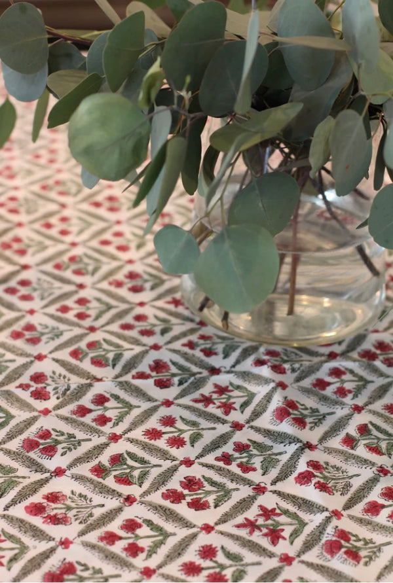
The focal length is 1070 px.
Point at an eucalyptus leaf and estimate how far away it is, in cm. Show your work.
Position in the image: (247, 67)
Endpoints: (242, 112), (257, 10)
Apparent span = √((257 - 242)² + (112 - 10)²) = 103 px
True span ≈ 5.8 cm
Distance from the camera = focal length · true span / apparent span = 1070 · 5.8 / 103 = 60.3 cm
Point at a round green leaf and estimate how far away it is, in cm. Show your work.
Position in the image: (238, 267)
Endpoints: (218, 305), (261, 228)
Apparent span = √((261 - 218)² + (305 - 228)²) = 88 px
True span ≈ 5.4 cm
Distance from the camera = focal length · true span / apparent span = 1070 · 5.4 / 88 = 65.7 cm
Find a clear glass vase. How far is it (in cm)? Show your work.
Position in the image: (311, 277)
Endpoints: (224, 330), (372, 239)
Apparent span = √((372 - 224)² + (330 - 239)²) = 174 px
True span ≈ 14.1 cm
Distance from the camera = focal length · true span / apparent span = 1070 · 14.1 / 174 = 86.7 cm
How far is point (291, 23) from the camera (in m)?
0.675
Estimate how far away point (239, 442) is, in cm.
76.9
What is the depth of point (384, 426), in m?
0.788
